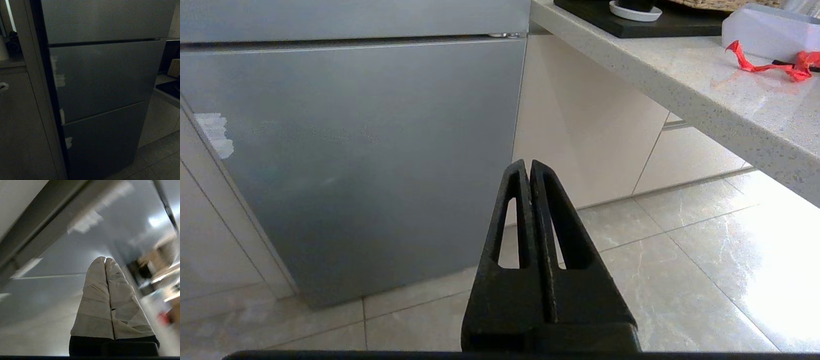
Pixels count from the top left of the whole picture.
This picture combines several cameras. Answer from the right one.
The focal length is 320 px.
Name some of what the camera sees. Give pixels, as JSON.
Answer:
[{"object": "white box", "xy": [764, 25]}]

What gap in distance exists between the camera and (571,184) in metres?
1.338

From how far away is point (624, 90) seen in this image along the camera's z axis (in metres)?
1.101
